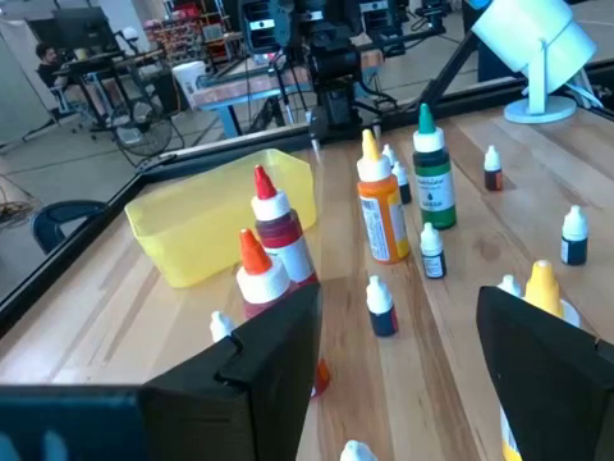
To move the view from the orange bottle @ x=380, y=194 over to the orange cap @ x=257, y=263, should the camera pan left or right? left
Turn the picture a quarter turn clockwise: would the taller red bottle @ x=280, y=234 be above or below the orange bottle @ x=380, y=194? above
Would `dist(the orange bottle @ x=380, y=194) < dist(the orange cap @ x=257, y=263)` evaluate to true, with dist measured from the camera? no
